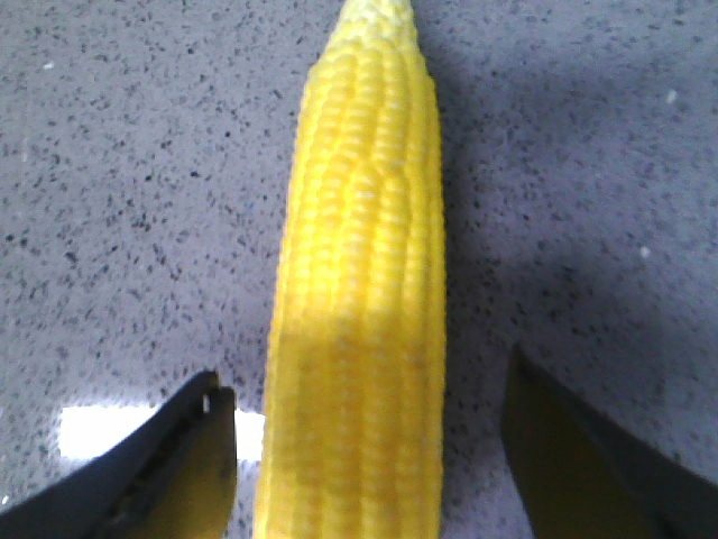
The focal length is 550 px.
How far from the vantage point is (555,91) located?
18.7 cm

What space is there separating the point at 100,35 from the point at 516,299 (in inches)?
6.66

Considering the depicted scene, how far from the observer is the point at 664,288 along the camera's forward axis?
180 mm

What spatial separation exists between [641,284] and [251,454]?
0.453 feet

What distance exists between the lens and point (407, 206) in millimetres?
145

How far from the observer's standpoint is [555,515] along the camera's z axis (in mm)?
91

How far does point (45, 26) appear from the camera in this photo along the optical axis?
19.6cm

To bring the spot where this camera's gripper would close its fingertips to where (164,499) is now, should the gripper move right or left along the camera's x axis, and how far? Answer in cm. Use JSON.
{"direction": "left", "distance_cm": 3.1}

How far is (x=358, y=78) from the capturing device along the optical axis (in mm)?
148

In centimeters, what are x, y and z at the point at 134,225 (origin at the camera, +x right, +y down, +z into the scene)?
(-7.5, -1.1, 18.9)

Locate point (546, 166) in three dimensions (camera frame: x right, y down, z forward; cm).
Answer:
(6.4, -3.0, 18.5)

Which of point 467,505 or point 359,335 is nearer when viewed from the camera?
point 359,335

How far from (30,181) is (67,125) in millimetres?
23

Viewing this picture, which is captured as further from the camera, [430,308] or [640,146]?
[640,146]

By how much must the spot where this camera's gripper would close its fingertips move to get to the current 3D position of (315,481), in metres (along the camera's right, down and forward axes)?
(-0.012, 0.022, 0.016)

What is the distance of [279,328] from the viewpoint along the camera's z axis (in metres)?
0.148

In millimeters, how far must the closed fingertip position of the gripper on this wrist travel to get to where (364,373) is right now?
20

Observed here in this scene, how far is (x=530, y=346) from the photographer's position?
0.593 ft

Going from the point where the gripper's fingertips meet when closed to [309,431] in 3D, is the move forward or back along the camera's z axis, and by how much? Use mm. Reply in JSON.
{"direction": "forward", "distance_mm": 18}

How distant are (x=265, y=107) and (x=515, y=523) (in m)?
0.159

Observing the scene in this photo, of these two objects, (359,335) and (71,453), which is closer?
(359,335)

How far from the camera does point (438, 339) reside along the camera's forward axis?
14.9 centimetres

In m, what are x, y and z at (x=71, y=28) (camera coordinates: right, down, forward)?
(-0.100, -0.080, 0.195)

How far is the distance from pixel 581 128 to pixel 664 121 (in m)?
0.027
